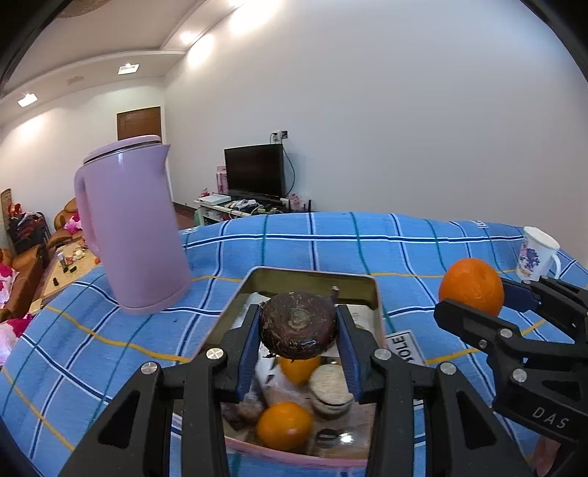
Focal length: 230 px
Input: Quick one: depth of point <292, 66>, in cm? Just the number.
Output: 135.9
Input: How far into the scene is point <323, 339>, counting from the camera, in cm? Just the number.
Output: 9.7
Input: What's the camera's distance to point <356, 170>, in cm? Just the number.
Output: 142.5
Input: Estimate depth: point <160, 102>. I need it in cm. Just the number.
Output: 298.7
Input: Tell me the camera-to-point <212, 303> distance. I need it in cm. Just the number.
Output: 27.9
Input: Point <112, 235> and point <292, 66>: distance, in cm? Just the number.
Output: 188.9
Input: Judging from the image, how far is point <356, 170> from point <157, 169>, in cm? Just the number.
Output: 140.7
